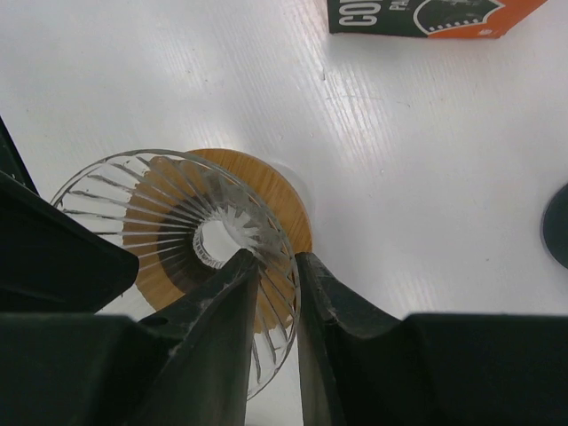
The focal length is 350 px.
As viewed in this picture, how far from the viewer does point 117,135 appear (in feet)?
1.063

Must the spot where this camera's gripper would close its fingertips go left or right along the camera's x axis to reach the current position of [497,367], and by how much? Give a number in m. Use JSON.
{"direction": "right", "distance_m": 0.021}

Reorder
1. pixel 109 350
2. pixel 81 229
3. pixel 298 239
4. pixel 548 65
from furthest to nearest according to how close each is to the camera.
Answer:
pixel 548 65 > pixel 298 239 > pixel 81 229 > pixel 109 350

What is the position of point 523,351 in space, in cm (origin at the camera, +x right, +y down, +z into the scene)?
(2.2, 1.3, 3.1)

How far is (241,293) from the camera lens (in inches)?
3.76

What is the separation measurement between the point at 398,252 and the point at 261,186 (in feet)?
0.621

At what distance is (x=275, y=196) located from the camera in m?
0.165

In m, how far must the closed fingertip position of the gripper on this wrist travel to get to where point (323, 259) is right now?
0.177

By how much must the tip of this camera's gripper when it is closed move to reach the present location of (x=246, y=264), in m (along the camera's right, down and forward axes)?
(-0.010, 0.000, -0.030)

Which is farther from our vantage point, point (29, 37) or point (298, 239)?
point (29, 37)

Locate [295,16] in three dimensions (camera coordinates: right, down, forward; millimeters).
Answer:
(12, -159, 283)

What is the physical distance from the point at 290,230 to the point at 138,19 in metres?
0.257

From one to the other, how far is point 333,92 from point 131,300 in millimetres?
275

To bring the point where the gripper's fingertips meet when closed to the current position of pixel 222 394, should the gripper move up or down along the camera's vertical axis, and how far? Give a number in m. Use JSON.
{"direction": "down", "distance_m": 0.017}

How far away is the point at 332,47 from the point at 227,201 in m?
0.185

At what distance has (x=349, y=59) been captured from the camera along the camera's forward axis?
284mm

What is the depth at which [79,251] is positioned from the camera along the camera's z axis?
0.124 m

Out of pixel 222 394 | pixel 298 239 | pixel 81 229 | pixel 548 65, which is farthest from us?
pixel 548 65

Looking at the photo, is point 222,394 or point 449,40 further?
point 449,40

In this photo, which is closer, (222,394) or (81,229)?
(222,394)

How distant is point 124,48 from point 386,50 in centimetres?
22.7

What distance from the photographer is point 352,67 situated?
0.285 meters

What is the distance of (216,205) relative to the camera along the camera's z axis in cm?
17.3

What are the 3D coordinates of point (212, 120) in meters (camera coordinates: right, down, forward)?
(-0.061, -0.080, 0.309)

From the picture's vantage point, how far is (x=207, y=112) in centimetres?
30.8

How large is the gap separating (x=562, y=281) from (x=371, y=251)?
0.162 meters

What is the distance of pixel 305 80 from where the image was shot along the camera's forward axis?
0.292 meters
